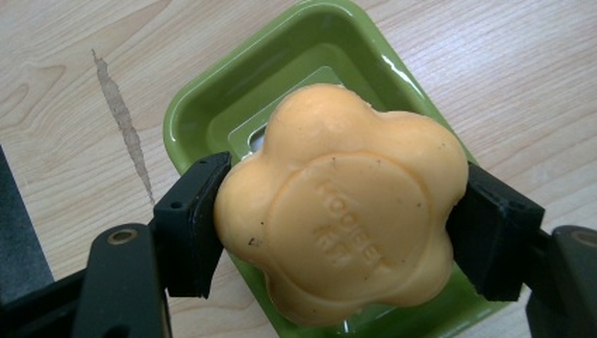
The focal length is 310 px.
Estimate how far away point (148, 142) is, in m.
0.161
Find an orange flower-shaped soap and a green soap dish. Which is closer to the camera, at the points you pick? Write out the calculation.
Orange flower-shaped soap: at (337, 200), depth: about 6.6 cm
Green soap dish: at (321, 45), depth: about 13.0 cm
Comparison: 6.6 < 13.0
Closer: orange flower-shaped soap
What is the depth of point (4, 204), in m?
0.986
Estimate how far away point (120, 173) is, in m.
0.163
